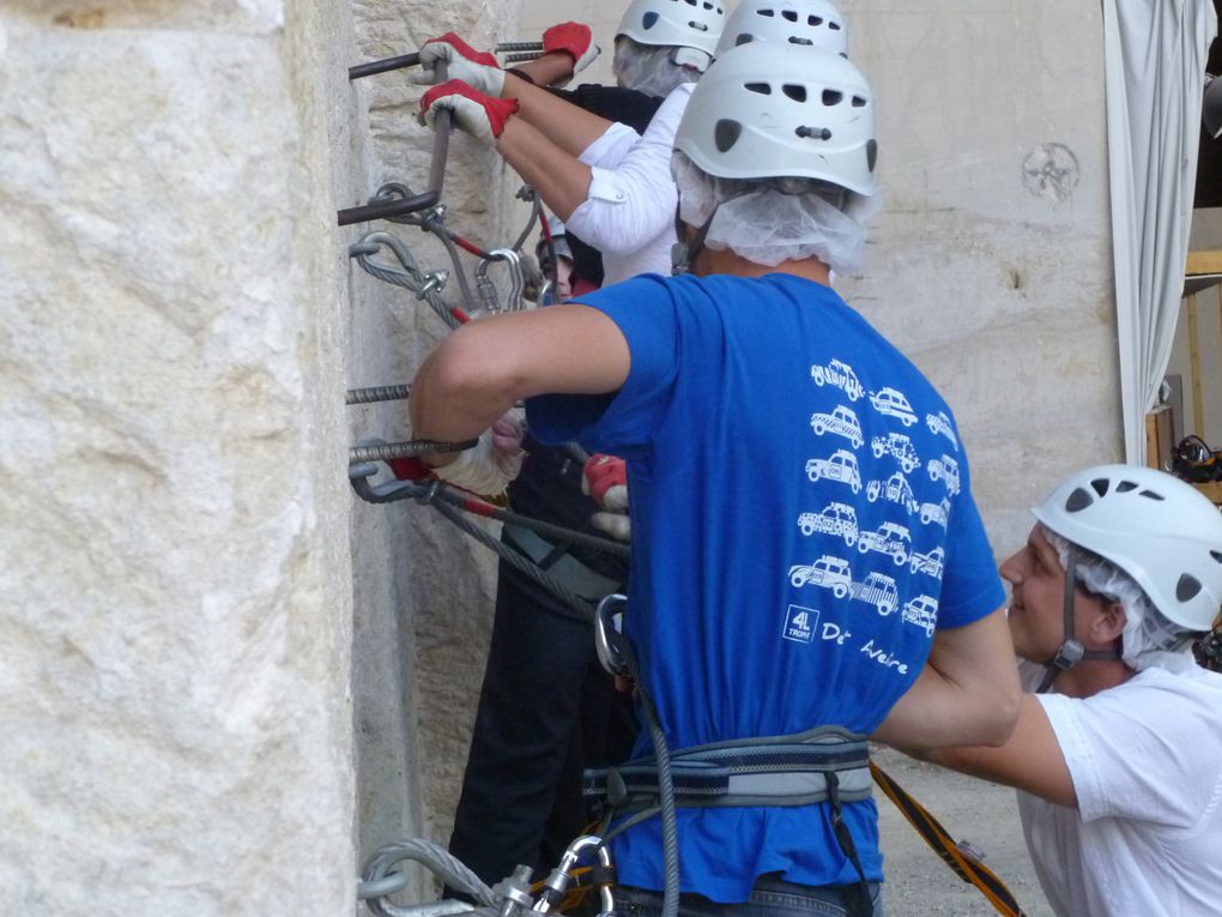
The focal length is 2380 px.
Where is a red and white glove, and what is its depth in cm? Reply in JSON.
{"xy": [469, 110], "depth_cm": 350.0}
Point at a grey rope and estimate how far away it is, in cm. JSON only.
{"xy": [520, 562], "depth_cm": 309.5}
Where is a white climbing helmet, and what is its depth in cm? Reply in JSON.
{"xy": [782, 118], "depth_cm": 270.4}
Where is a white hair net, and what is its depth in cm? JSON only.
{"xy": [776, 217], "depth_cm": 268.7}
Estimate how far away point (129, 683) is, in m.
1.949
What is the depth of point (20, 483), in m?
1.937
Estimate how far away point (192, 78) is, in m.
1.933
